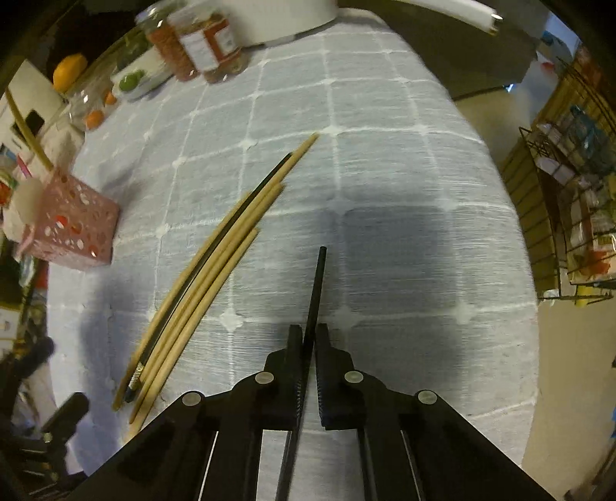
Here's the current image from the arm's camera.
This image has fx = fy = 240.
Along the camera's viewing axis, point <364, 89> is 164 mm out.
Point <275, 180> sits 155 mm from the camera.
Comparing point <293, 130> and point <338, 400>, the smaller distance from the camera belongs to point <338, 400>.
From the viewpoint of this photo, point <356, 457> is 109 mm away.
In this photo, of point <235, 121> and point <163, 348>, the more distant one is point <235, 121>.
